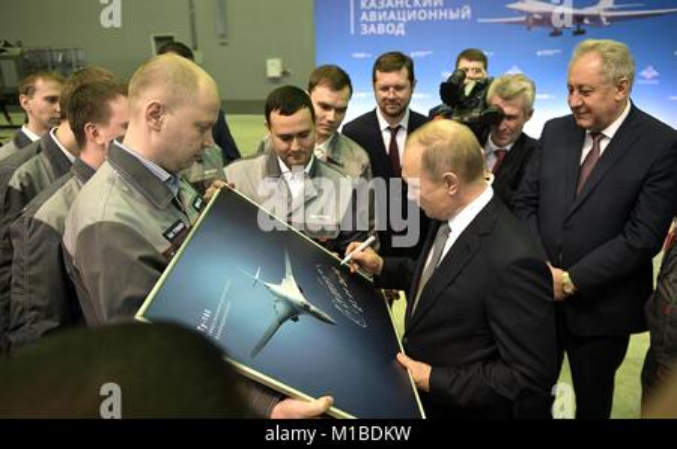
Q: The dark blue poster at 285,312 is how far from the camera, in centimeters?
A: Roughly 173.8 centimeters from the viewpoint.
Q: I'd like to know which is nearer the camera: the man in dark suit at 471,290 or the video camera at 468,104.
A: It looks like the man in dark suit is nearer.
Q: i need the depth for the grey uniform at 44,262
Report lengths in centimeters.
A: It's roughly 204.7 centimeters from the lens.
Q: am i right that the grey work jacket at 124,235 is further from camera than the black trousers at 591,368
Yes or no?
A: No
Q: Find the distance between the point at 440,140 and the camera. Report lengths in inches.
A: Roughly 77.3 inches from the viewpoint.
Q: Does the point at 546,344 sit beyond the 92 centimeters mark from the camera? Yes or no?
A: Yes
